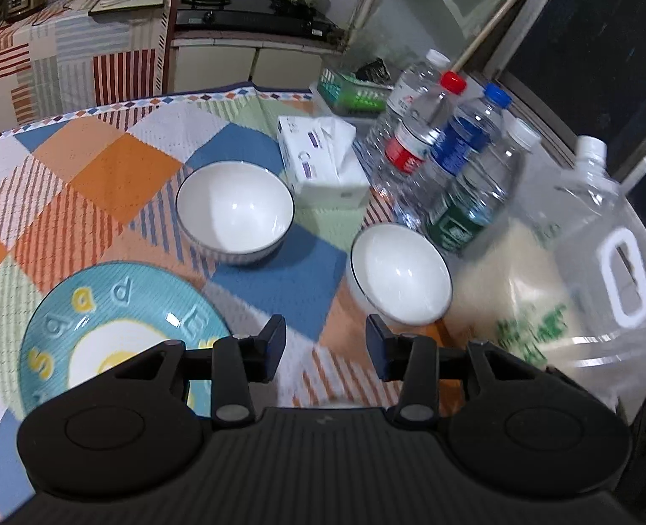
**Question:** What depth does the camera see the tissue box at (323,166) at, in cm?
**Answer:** 37.0 centimetres

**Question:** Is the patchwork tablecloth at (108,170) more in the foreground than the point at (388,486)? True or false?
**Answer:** False

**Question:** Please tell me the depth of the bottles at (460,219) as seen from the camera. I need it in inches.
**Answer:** 12.2 inches

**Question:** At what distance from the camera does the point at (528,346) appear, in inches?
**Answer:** 9.3 inches

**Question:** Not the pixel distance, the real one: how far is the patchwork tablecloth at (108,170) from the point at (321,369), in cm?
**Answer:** 36.2 centimetres

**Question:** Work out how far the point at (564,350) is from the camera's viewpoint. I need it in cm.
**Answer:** 22.1 centimetres

